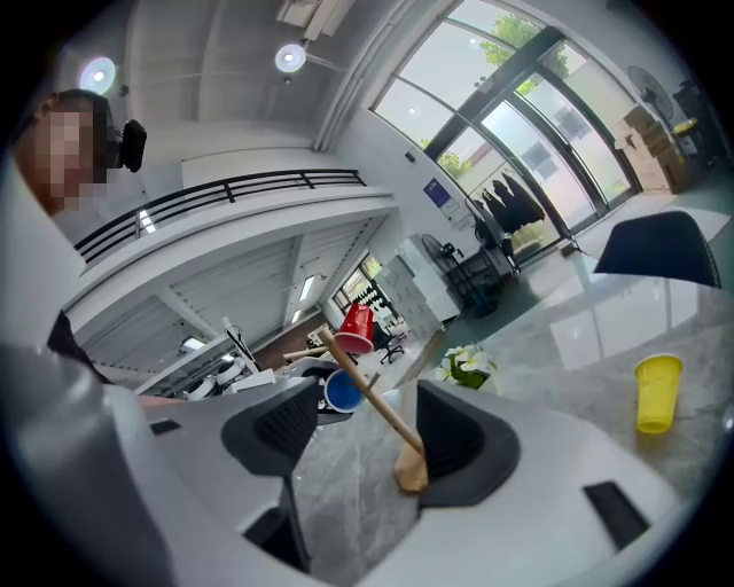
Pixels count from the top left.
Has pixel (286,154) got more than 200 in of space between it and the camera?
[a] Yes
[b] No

b

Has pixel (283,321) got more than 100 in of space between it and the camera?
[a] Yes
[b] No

a

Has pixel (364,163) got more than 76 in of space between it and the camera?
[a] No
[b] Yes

b

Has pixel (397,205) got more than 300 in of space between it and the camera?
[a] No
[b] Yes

a

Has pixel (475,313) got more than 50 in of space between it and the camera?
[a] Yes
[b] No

a

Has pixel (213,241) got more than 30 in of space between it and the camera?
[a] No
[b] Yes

b

